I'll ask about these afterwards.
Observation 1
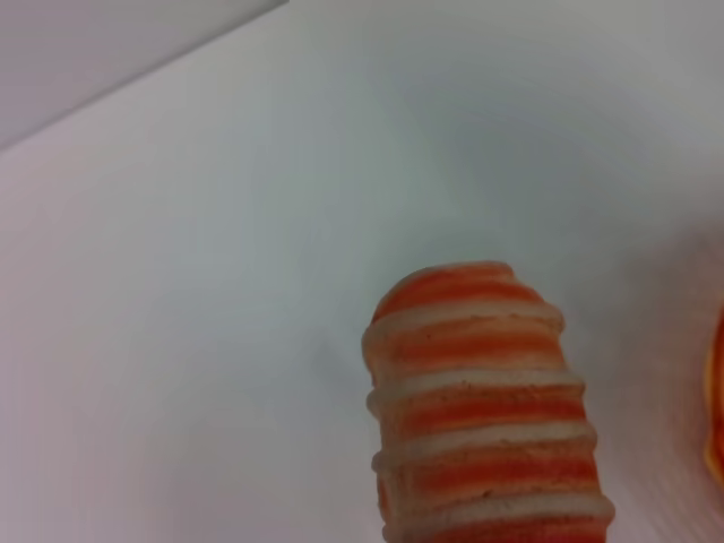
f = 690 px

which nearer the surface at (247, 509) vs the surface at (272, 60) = the surface at (247, 509)
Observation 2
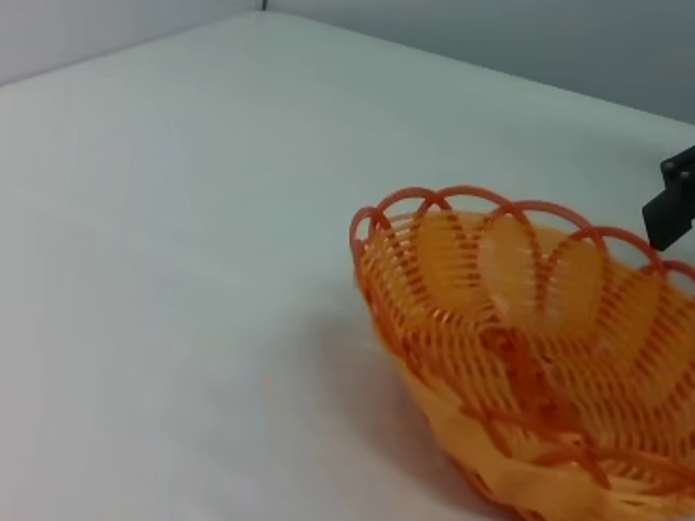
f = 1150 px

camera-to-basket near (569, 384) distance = 38.9cm
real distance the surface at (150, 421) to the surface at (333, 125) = 31.4cm
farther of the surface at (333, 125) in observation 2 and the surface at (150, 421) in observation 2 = the surface at (333, 125) in observation 2
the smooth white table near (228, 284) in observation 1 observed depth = 28.7cm
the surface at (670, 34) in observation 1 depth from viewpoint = 35.3cm
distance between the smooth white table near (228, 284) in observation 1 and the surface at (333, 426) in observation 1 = 7.3cm
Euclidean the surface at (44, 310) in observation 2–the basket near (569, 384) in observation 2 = 18.4cm
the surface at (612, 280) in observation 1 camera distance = 29.9cm
